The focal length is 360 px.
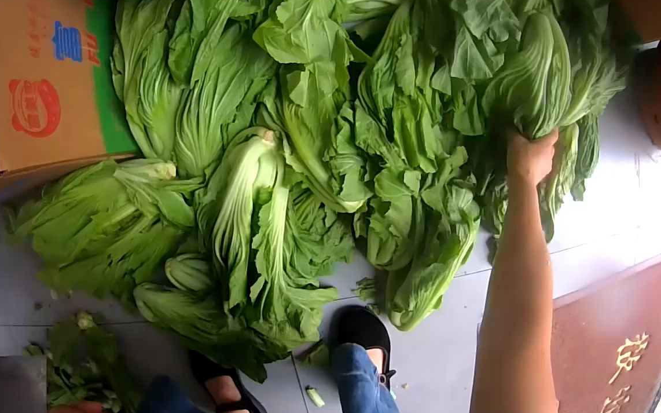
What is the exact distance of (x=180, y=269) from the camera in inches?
20.32

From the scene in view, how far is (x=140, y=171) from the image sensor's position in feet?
1.410

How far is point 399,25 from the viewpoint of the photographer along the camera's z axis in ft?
1.434

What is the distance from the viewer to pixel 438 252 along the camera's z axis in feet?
1.469

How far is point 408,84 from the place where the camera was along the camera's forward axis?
0.432 meters

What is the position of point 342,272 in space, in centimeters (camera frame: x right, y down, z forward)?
(2.0, 10.9, 58.0)

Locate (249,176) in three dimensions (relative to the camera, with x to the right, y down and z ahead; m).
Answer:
(-0.098, -0.037, 0.425)

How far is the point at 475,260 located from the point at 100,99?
0.639m

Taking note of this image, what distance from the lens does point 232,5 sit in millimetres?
360

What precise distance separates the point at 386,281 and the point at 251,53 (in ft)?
1.346

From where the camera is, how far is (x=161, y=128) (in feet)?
1.471

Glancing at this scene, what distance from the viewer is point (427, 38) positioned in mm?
432

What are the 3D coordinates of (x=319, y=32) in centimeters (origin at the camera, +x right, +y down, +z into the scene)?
(-1.2, -21.6, 40.3)

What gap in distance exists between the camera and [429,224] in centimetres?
46.0
